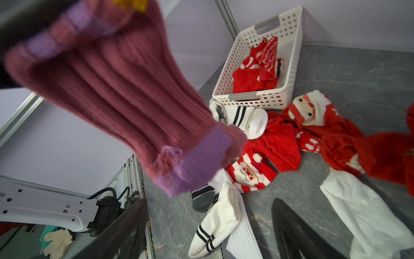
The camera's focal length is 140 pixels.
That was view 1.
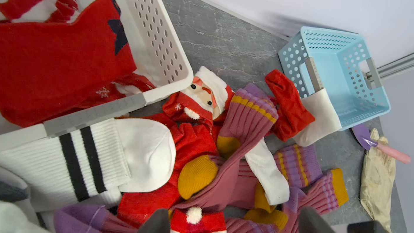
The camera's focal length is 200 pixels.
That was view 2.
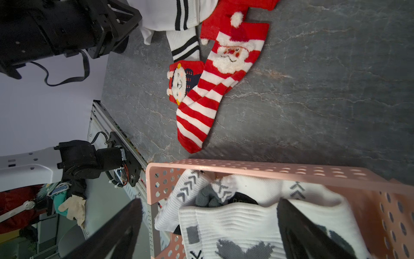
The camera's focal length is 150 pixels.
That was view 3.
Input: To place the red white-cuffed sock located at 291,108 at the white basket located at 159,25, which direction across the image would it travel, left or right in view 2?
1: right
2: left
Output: 2
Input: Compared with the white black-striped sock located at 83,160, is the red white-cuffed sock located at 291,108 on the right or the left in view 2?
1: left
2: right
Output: 2
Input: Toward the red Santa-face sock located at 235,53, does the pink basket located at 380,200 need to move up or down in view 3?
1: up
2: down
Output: 1
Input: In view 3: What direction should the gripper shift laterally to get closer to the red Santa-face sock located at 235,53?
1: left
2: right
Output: 2
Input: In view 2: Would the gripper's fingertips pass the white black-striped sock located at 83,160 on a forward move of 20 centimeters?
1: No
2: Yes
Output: 2
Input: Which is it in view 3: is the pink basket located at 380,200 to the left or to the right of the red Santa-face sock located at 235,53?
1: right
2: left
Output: 1
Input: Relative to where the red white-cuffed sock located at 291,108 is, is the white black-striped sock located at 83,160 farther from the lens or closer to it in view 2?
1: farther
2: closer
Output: 2
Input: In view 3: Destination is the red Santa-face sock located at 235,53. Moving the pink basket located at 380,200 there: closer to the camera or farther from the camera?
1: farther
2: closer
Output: 1
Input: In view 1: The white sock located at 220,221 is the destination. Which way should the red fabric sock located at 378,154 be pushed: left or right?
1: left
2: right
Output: 1
